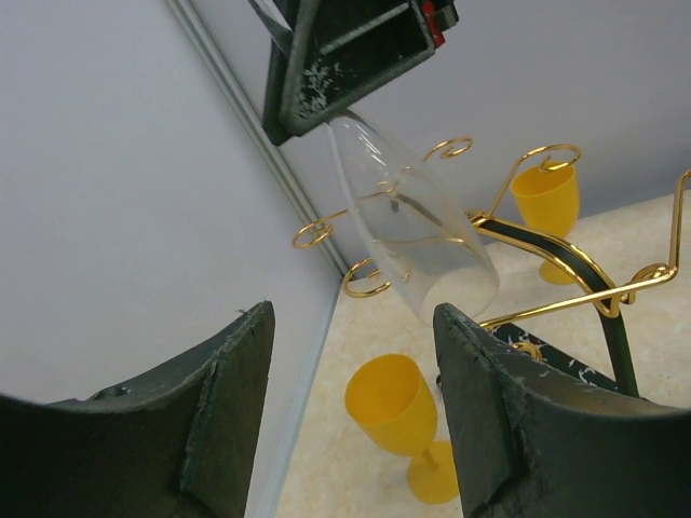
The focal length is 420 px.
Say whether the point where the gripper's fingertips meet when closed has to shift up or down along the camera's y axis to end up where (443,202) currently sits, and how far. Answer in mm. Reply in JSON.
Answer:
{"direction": "up", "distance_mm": 48}

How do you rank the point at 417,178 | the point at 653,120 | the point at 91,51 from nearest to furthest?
1. the point at 417,178
2. the point at 91,51
3. the point at 653,120

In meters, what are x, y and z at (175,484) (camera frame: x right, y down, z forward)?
(-0.030, 0.038, 0.071)

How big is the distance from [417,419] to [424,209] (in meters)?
0.260

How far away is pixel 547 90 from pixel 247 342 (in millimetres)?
715

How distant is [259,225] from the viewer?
0.746m

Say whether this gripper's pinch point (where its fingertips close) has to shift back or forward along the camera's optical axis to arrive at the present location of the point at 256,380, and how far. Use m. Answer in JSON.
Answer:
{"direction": "back", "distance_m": 0.023}

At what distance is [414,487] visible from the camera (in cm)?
49.1

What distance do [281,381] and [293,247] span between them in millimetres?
265

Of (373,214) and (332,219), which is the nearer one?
(373,214)

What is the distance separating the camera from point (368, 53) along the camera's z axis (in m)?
0.187

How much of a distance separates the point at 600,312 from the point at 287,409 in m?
0.519

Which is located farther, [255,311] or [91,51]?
[91,51]

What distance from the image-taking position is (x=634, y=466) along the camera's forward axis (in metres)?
0.048

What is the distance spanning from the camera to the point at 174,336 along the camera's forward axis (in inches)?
20.56

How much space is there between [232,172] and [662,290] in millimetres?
661

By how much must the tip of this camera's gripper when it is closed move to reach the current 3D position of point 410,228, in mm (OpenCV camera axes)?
(28, -34, 57)

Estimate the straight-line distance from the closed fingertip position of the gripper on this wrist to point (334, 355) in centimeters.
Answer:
61.4

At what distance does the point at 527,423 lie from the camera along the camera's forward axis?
0.069m

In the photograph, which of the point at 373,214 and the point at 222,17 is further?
the point at 222,17

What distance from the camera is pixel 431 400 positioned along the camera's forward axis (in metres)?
0.421

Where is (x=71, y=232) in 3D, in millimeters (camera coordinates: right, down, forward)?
(-295, -29, 441)

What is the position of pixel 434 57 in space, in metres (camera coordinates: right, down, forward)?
(0.134, -0.323, 0.671)

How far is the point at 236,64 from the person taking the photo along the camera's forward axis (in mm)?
734

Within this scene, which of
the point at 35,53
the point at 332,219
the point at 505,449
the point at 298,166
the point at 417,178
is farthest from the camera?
the point at 332,219

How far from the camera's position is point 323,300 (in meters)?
0.874

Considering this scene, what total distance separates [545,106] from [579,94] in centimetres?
5.1
